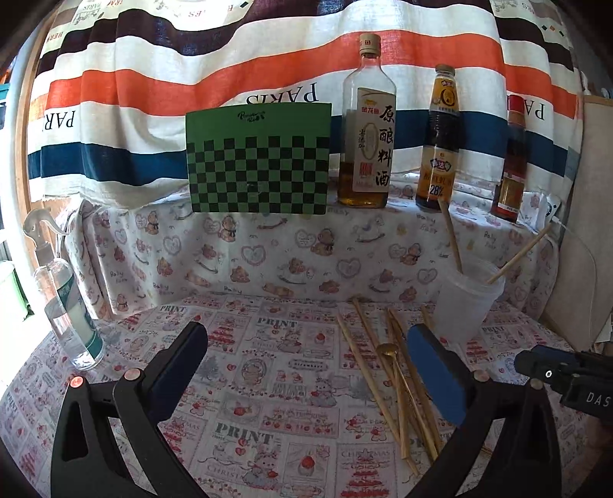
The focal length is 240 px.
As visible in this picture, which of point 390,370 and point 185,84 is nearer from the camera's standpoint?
point 390,370

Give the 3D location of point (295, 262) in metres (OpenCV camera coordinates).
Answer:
(-0.014, 0.010, 0.325)

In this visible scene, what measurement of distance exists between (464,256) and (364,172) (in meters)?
0.20

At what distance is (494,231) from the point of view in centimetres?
29.2

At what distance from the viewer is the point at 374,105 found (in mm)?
242

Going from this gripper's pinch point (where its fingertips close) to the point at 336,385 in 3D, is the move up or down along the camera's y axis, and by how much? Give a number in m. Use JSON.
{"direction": "down", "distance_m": 0.104}

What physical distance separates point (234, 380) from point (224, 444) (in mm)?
78

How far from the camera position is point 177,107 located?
10.95 inches

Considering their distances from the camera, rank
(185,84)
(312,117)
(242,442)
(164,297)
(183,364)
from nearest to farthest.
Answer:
1. (183,364)
2. (242,442)
3. (312,117)
4. (185,84)
5. (164,297)

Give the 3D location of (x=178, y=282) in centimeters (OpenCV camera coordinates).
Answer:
(-21.1, 4.5, 34.9)

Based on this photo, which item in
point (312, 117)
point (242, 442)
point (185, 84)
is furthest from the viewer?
point (185, 84)

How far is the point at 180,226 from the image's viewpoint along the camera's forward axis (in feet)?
1.02

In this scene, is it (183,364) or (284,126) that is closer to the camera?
(183,364)

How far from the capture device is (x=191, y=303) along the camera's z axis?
33.7 centimetres

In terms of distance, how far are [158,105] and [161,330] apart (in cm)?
34.8

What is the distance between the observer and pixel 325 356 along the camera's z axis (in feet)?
0.86

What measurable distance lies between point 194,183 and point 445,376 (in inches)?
12.01

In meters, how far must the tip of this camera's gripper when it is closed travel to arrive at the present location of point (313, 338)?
0.17

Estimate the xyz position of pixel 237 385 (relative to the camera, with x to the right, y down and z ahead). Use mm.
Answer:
(-72, 138, 215)

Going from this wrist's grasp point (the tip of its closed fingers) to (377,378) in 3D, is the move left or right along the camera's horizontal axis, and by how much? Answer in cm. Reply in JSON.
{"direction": "right", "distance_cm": 8.1}

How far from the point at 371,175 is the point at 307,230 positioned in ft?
0.37

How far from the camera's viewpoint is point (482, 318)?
246mm

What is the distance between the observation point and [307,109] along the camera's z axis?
0.22 meters

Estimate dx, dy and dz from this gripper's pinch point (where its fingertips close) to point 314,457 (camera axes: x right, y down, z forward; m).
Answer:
(0.008, 0.139, 0.017)

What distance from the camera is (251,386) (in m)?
0.22

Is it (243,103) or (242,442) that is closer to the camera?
(242,442)

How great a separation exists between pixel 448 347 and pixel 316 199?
0.873 ft
